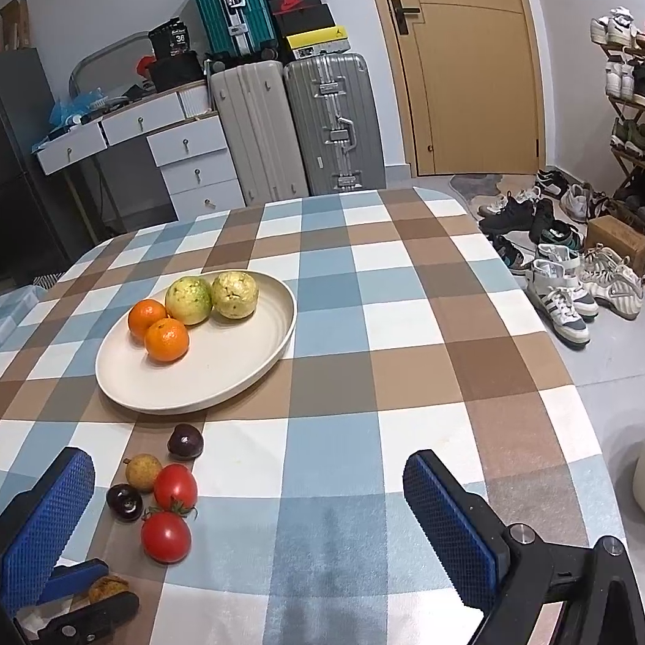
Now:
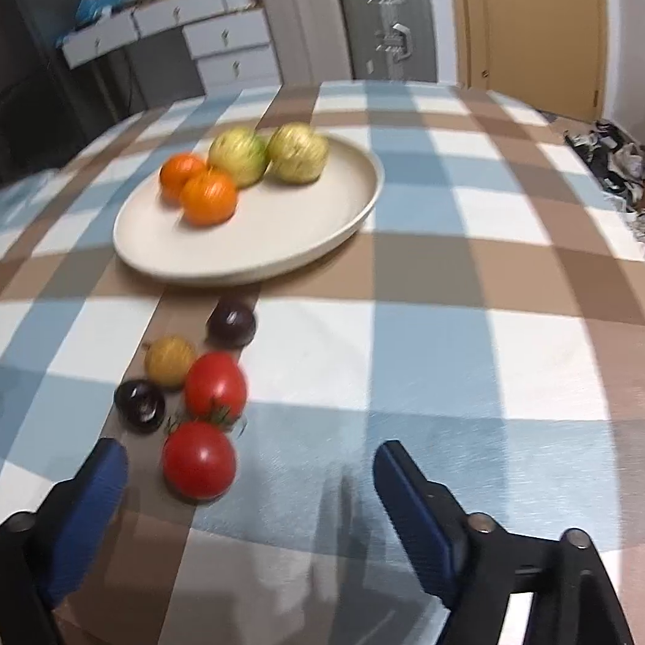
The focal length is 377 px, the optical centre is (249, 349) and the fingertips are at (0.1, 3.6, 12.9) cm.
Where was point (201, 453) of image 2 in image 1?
[167, 531]
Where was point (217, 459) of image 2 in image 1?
[178, 535]
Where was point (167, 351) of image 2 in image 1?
[141, 466]
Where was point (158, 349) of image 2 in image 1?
[134, 465]
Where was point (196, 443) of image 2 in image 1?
[163, 525]
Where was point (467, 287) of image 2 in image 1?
[365, 395]
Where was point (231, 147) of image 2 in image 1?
[182, 293]
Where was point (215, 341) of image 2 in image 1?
[174, 456]
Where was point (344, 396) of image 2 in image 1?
[265, 489]
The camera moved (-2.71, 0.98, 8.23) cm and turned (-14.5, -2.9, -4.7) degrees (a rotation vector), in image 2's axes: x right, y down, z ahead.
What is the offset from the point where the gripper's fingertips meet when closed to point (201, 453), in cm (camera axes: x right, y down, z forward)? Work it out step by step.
Match in image 1: (167, 531)
Lens distortion: too large to triangulate
Depth by eye ≈ 14.6 cm
Right of the camera = (x - centre x) * depth / focal length = (201 - 249) * 14.6 / 377 = -1.9 cm
Down from the camera = (y - centre y) * depth / focal length = (453 - 349) * 14.6 / 377 = 4.0 cm
Offset = (right, down, depth) - fingertips = (-1.9, 4.0, 14.6) - (0.1, 3.6, 12.9) = (-2.0, 0.4, 1.7) cm
Would the fingertips close on that exact spot? no
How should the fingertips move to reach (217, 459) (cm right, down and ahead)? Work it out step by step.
Match in image 1: (178, 535)
Lens distortion: too large to triangulate
Depth by eye ≈ 14.7 cm
Right of the camera = (x - centre x) * depth / focal length = (217 - 249) * 14.7 / 377 = -1.2 cm
Down from the camera = (y - centre y) * depth / focal length = (459 - 349) * 14.7 / 377 = 4.3 cm
Offset = (right, down, depth) - fingertips = (-1.2, 4.3, 14.7) - (0.1, 3.6, 12.9) = (-1.3, 0.7, 1.8) cm
Would the fingertips close on that exact spot? no
